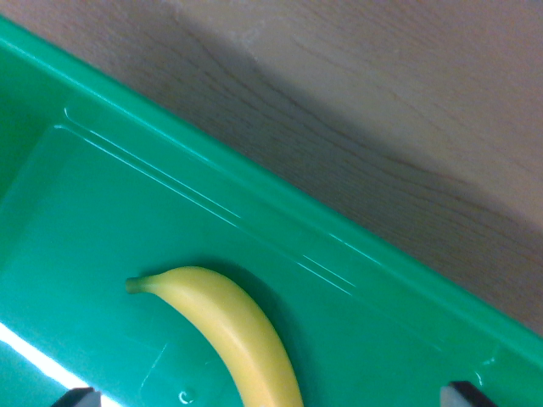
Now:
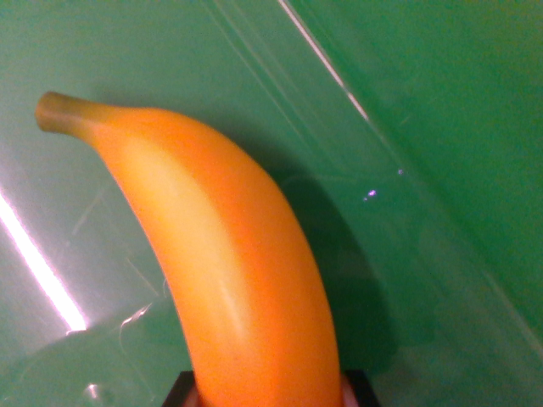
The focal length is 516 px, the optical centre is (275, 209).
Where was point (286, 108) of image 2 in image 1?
[218, 244]
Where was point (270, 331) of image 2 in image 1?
[245, 333]
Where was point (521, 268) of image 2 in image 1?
[333, 267]
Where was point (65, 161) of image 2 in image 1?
[137, 302]
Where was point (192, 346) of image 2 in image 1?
[221, 350]
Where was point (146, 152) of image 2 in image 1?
[175, 289]
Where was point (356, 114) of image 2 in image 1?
[246, 234]
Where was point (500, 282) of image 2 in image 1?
[328, 276]
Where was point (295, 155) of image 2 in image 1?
[229, 260]
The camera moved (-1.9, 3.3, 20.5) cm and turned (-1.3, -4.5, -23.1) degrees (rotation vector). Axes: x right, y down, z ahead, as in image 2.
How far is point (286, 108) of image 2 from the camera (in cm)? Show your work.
Match in image 1: (218, 244)
Lens distortion: small
Without the rotation = (218, 244) rotated by (1.3, 4.5, 23.1) degrees = (251, 215)
Disparity in y = 215 - 108 = 107 px
Pixels from centre = 215 - 209 = 6 px
Depth = (focal length * move down - pixels from centre * move ahead) / disparity = (516 * 3.3 - 6 * 20.5) / 107 = (1702.8 - 123) / 107 = 1579.8 / 107 = 14.8 cm
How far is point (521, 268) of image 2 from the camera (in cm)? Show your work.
Match in image 1: (333, 267)
Lens distortion: small
Without the rotation = (333, 267) rotated by (1.3, 4.5, 23.1) degrees = (348, 282)
Disparity in x = 348 - 521 = -173 px
Pixels from centre = 348 - 275 = 73 px
Depth = (focal length * move right - pixels from centre * move ahead) / disparity = (516 * (-1.9) - 73 * 20.5) / (-173) = (-980.4 - 1496.5) / (-173) = -2476.9 / (-173) = 14.3 cm
